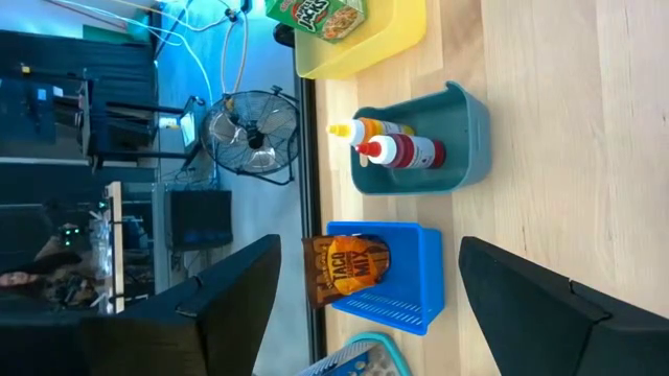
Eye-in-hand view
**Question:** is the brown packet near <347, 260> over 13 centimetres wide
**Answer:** No

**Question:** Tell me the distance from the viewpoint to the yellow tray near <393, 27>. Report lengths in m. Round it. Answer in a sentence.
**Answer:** The yellow tray near <393, 27> appears at a camera distance of 0.36 metres.

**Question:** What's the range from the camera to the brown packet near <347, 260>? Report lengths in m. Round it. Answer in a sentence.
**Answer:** The brown packet near <347, 260> is at a depth of 0.41 metres.

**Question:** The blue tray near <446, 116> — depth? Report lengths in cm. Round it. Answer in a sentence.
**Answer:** Relative to the camera, the blue tray near <446, 116> sits at a depth of 37 centimetres.

